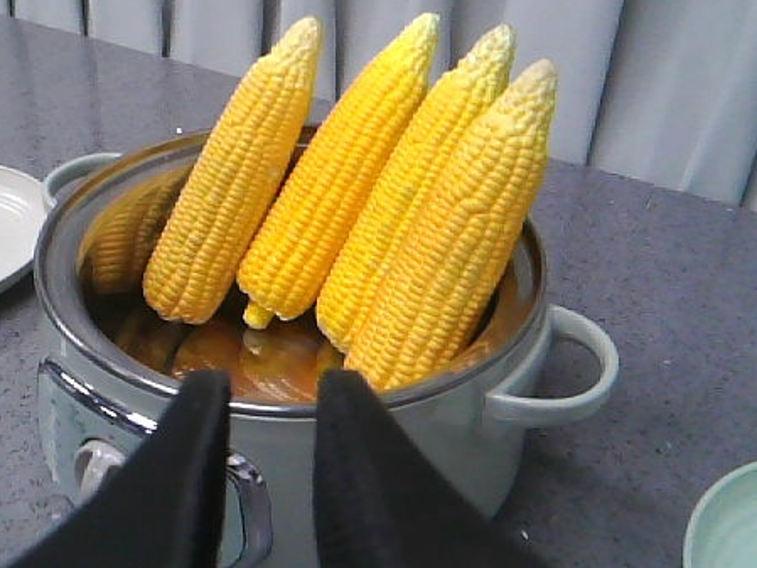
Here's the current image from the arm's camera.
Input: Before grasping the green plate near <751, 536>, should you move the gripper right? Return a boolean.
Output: true
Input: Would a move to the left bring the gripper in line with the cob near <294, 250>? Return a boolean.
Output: false
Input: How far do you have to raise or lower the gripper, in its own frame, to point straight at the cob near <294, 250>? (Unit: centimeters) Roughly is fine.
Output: down by 10cm
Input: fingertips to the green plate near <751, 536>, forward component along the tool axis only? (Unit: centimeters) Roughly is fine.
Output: 22cm
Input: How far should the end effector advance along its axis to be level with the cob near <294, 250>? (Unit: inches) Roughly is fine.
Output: 12in
